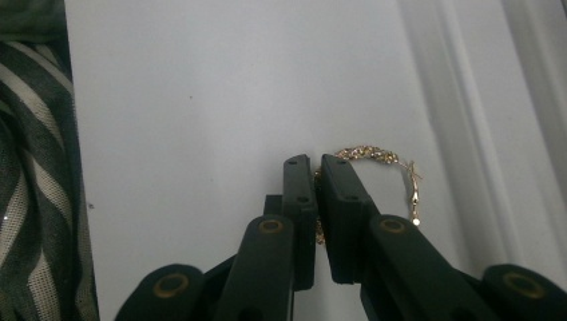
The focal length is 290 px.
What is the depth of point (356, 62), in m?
0.119
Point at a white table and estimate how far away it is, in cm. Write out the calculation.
Location: (202, 100)
Opposite edges: (83, 160), (548, 129)
Size in pixels = sqrt((548 - 83)**2 + (160 - 129)**2) = 466 px
True size ~ 18.5 cm
Depth = focal length * true size / size in pixels = 290 * 18.5 / 466 = 11.5 cm
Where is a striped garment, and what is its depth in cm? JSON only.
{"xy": [30, 166], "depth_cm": 14.6}
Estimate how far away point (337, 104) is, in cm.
11.7
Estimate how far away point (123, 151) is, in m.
0.115
